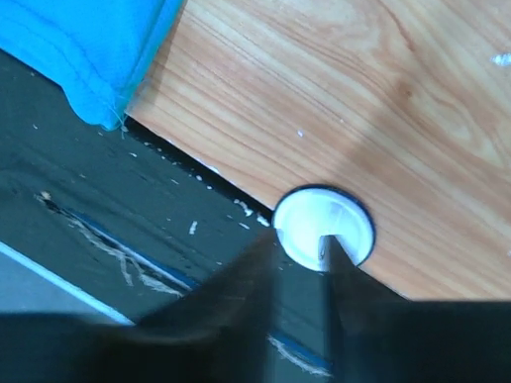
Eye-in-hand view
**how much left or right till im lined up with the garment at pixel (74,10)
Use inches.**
Left by 3 inches

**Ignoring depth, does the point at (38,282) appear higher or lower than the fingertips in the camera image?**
Lower

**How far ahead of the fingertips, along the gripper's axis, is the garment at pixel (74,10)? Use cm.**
Around 6 centimetres

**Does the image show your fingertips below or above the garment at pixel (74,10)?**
Below

